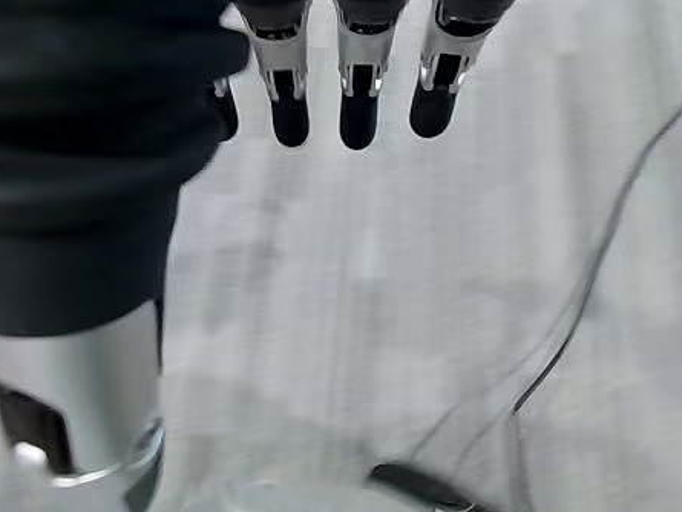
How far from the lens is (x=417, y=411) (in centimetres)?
56.7

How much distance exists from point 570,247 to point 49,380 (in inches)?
26.36

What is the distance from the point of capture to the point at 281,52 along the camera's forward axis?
151mm

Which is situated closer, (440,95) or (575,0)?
(440,95)

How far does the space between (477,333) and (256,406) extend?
28.0 centimetres

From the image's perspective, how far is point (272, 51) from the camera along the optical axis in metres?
0.150

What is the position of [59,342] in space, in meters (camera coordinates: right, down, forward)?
(-0.036, 0.011, 0.060)

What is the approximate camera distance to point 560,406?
57.7 cm

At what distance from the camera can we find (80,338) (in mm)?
62

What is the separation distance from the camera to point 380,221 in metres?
0.641

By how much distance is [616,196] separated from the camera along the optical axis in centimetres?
67.1

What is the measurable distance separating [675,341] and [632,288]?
0.075 m

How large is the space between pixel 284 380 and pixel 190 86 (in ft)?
1.769

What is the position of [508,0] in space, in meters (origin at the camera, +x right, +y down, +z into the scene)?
(0.040, -0.061, 0.118)

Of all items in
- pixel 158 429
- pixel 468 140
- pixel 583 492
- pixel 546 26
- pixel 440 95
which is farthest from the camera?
pixel 546 26

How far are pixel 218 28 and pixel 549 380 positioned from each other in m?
0.612

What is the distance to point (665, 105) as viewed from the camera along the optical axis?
0.724 metres

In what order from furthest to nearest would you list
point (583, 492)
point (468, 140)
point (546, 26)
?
point (546, 26)
point (468, 140)
point (583, 492)

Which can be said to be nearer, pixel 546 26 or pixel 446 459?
pixel 446 459

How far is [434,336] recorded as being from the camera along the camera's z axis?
23.47 inches

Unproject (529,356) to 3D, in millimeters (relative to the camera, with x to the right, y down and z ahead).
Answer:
(225, 120, 594)

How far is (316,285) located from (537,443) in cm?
31.1

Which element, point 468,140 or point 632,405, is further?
point 468,140
